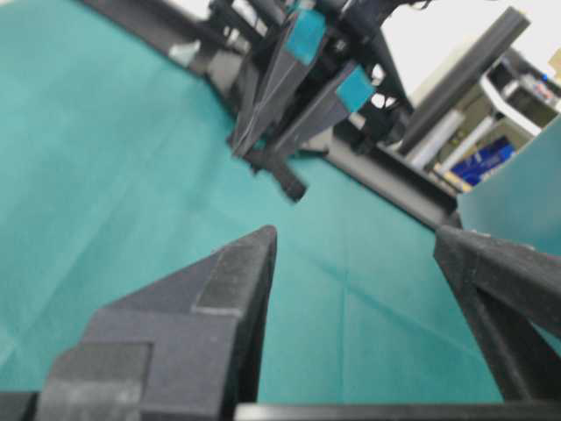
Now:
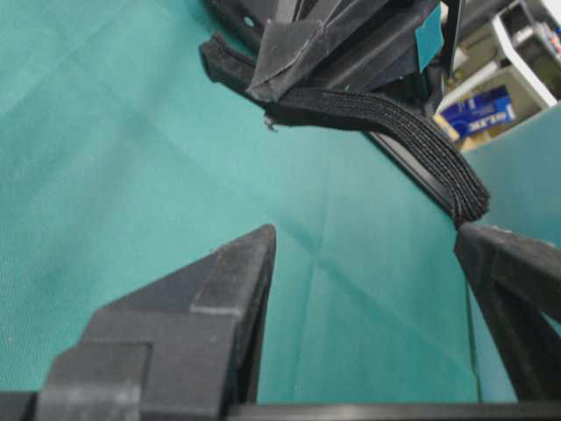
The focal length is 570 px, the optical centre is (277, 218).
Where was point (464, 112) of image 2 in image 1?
[472, 166]
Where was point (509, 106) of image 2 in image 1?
[513, 153]
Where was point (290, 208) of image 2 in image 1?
[319, 251]
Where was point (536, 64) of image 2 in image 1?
[529, 112]
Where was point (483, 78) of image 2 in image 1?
[483, 132]
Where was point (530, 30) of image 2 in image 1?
[516, 83]
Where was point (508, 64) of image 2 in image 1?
[502, 116]
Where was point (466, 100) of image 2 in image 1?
[472, 155]
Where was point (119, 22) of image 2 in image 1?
[171, 135]
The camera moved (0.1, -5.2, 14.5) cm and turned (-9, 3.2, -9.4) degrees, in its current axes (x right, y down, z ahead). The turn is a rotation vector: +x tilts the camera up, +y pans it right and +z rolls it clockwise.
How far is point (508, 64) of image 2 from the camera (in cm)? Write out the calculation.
In image 1: (502, 116)
Lens distortion: small
Corrected for the turn = (502, 116) rotated by (9, -3.2, 9.4) degrees = (494, 61)
Parallax in x = 494 - 508 = -14 px
Pixels from centre = 494 - 277 = 217 px
Depth = (focal length * move right - pixels from centre * move ahead) / parallax = (570 * 0.1 - 217 * 14.5) / (-14) = (57 - 3146.5) / (-14) = -3089.5 / (-14) = 220.7 cm
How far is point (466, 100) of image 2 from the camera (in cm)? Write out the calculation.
In image 1: (472, 155)
Lens distortion: small
Corrected for the turn = (472, 155) rotated by (9, -3.2, 9.4) degrees = (457, 95)
Parallax in x = 457 - 466 = -9 px, too small to triangulate
Depth ~ 262.2 cm
